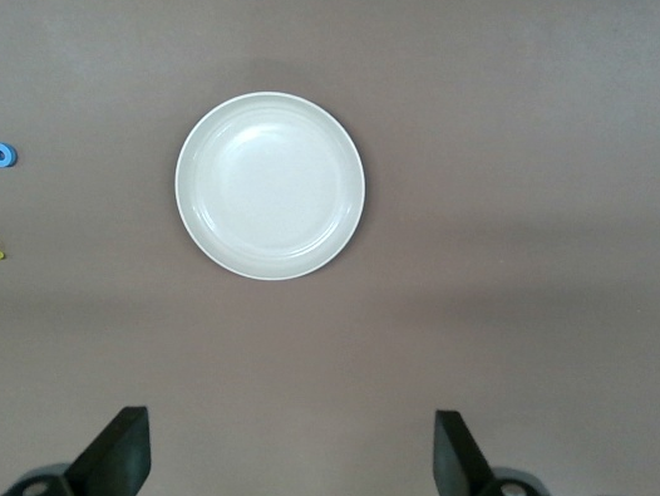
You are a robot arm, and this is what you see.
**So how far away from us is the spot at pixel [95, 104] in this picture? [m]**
0.511 m

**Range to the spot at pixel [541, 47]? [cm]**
49.9 cm

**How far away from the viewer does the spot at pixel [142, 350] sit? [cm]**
58.4 cm

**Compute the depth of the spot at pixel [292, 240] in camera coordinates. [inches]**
21.4 in

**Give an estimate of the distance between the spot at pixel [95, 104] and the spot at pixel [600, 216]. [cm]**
56.6 cm

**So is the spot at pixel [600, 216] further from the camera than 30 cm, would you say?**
yes

